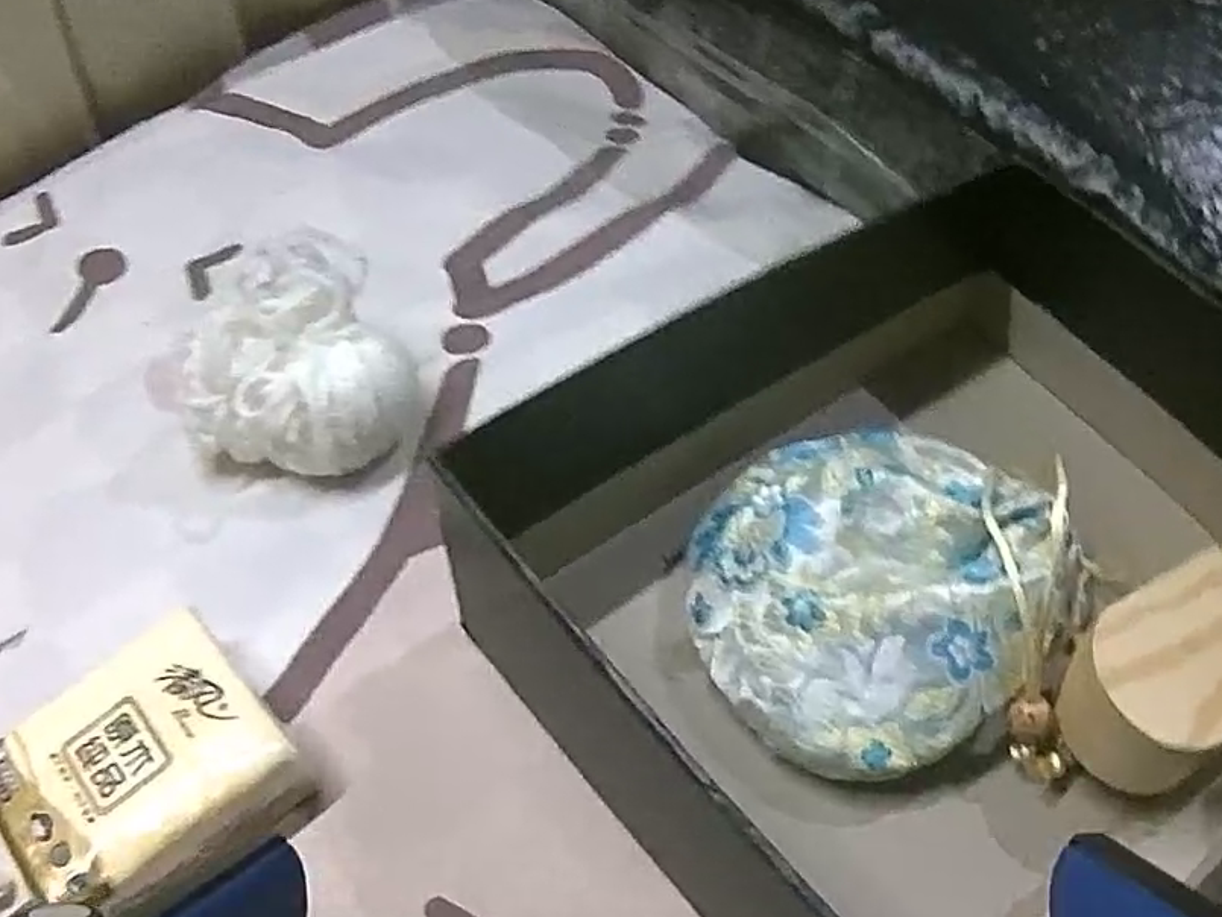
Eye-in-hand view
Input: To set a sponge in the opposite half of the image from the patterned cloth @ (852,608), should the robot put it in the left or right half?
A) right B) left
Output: B)
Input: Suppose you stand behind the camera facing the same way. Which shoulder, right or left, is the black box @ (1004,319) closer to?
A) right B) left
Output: A)
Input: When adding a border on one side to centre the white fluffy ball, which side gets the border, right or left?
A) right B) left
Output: B)
